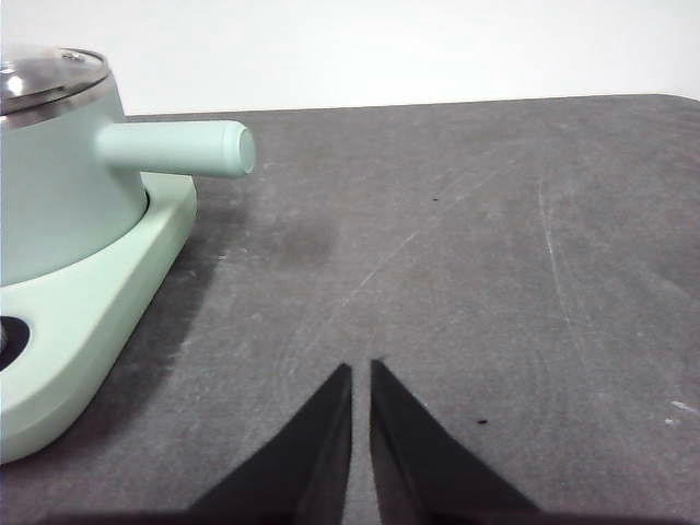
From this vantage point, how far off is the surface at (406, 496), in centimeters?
7.7
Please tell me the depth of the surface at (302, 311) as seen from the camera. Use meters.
0.325
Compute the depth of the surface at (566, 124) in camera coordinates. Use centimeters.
59.4
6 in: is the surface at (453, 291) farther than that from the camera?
Yes.
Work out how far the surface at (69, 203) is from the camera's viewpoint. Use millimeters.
269
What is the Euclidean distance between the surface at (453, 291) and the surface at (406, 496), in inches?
10.4
